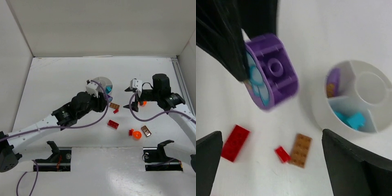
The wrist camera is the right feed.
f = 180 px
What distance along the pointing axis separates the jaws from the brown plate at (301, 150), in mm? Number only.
90
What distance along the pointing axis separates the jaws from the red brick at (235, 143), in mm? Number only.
87
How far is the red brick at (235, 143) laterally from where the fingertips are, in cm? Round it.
left 7
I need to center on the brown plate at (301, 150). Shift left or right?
right
